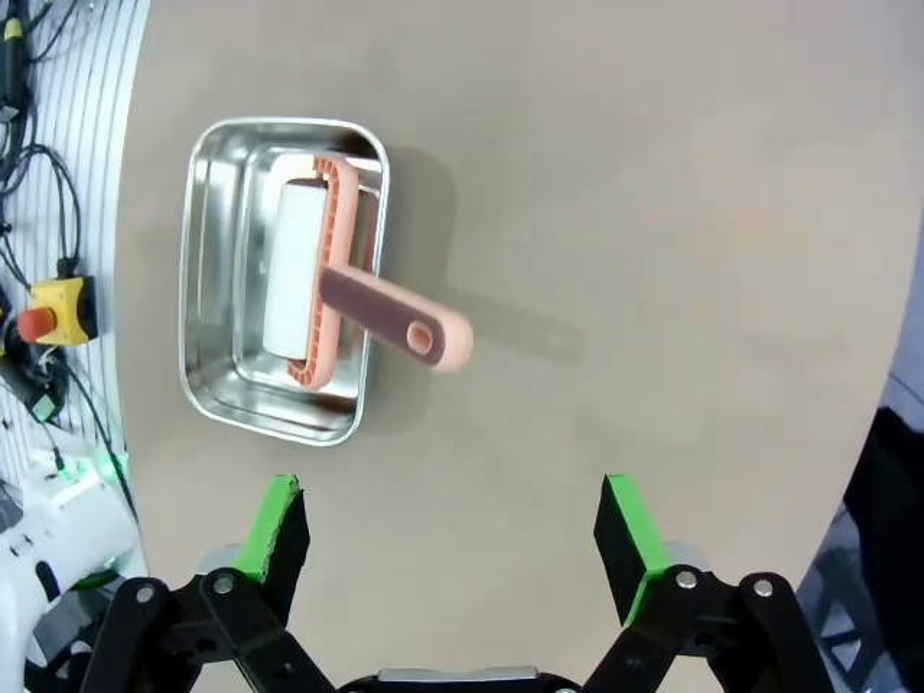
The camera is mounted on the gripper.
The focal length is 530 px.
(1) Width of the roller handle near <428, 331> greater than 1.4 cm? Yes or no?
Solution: yes
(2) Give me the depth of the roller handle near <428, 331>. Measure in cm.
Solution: 20.9
